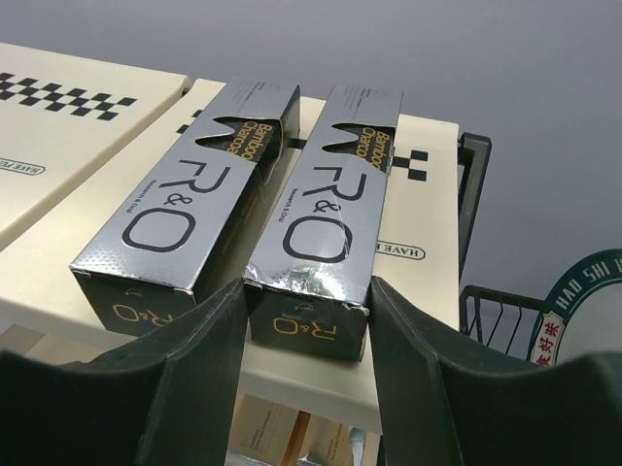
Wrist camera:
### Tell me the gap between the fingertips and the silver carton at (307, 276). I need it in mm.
15 millimeters

